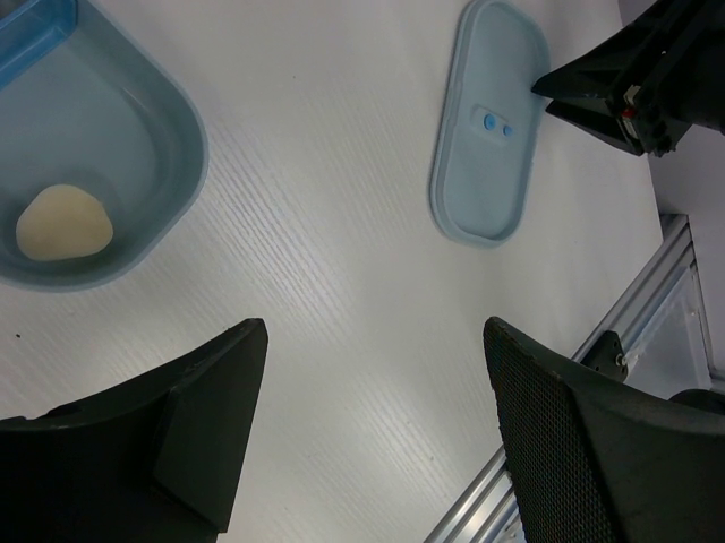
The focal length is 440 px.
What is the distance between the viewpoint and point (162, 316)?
0.229 meters

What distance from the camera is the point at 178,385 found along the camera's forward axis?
0.090 meters

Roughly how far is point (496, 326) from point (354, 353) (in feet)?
0.577

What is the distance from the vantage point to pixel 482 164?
0.344 meters

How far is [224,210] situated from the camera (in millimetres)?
240

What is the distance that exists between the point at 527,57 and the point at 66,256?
13.96 inches

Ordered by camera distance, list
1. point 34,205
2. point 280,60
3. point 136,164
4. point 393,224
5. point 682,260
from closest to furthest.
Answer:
point 34,205 → point 136,164 → point 280,60 → point 393,224 → point 682,260

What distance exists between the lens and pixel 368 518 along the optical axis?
1.064 ft

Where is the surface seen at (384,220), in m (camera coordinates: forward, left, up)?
(0.302, -0.011, 0.036)

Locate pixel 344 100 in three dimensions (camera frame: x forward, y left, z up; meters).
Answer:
(0.274, 0.014, 0.107)

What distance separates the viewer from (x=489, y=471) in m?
0.399

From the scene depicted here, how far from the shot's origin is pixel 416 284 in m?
0.325

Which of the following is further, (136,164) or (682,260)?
(682,260)

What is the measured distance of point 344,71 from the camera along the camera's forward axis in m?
0.272

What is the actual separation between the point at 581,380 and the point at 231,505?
0.094 metres

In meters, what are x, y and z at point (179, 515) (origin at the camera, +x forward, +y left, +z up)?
(0.087, 0.038, -0.048)

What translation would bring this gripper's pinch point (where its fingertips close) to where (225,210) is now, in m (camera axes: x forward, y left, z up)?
(0.092, 0.078, 0.053)

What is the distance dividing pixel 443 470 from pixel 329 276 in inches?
7.88

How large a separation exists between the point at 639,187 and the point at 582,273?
0.459ft

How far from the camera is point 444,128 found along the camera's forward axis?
12.58 inches

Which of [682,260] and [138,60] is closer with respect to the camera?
[138,60]

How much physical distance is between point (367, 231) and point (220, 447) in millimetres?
202

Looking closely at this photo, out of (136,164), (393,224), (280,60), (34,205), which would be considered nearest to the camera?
(34,205)

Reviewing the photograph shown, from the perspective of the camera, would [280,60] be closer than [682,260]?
Yes

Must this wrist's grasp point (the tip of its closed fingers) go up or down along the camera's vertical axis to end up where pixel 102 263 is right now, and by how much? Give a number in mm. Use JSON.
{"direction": "up", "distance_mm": 23}

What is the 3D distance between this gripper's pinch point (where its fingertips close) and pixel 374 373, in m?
0.171

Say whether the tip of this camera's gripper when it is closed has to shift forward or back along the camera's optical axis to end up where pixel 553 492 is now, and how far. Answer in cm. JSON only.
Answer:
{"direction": "back", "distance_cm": 5.9}
